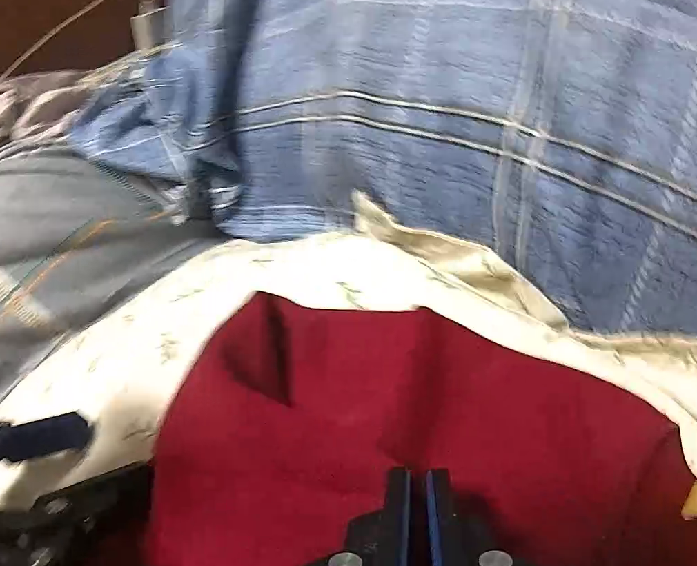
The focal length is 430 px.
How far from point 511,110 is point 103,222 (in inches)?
11.34

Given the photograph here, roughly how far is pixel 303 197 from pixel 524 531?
10.57 inches

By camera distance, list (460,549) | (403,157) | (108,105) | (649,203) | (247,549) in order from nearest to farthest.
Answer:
(460,549)
(247,549)
(649,203)
(403,157)
(108,105)

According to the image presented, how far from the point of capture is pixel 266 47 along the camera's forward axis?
12.21 inches

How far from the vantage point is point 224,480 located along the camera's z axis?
0.119 m

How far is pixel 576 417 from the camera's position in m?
0.117

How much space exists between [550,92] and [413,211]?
0.339ft

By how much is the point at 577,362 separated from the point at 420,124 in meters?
0.154

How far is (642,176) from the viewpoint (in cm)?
15.3

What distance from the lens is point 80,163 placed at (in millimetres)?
317

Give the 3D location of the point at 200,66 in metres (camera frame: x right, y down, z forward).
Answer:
(-0.141, -0.205, 0.343)

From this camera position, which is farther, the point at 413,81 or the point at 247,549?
the point at 413,81

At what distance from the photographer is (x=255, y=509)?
0.359ft

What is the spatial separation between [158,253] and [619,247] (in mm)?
300

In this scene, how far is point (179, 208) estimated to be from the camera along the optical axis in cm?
33.3

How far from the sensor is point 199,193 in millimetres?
348

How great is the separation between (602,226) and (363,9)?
208 millimetres

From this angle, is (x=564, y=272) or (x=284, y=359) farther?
(x=564, y=272)

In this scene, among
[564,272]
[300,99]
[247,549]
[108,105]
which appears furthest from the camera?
[108,105]

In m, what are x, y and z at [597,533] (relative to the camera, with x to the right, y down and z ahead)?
(0.069, 0.068, 0.087)

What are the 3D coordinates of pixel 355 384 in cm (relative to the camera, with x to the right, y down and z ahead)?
(0.2, 3.4, 14.1)

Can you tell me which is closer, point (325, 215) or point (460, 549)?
point (460, 549)

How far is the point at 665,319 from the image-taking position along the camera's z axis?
0.513 ft
